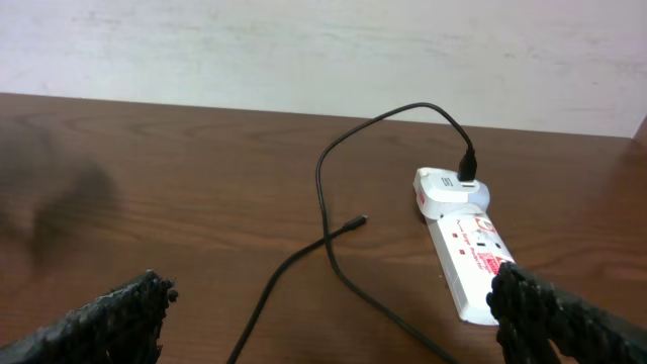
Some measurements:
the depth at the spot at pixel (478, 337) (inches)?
About 10.6 in from the camera.
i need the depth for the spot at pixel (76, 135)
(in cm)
The spot at pixel (76, 135) sits about 51.1 cm away.
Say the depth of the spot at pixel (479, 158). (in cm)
The spot at pixel (479, 158) sits about 52.5 cm away.
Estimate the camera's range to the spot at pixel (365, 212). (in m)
Around 0.393 m.
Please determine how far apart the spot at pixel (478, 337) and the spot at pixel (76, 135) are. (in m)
It comes to 0.603 m.
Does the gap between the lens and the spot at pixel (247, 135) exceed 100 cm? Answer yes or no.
No
